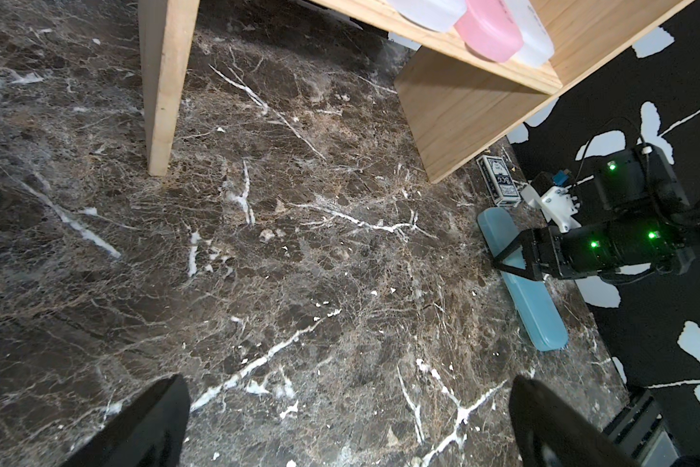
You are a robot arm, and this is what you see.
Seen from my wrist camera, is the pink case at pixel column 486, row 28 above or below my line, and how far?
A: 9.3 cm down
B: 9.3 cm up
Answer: B
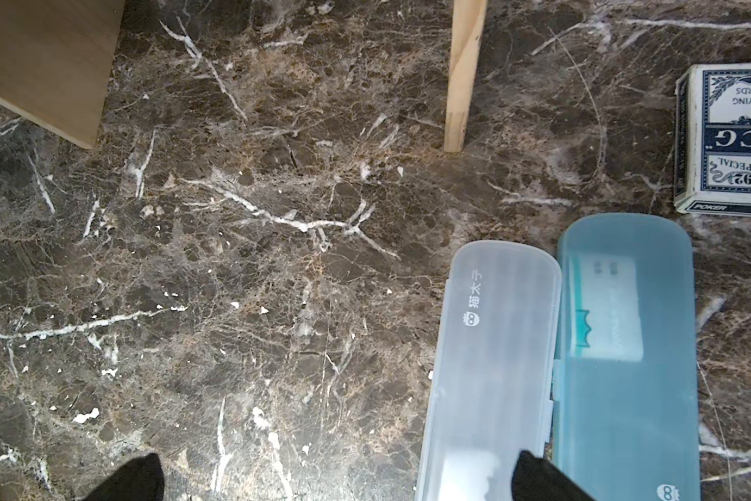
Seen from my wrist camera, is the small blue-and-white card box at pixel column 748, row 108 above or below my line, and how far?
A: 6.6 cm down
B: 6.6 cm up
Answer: B
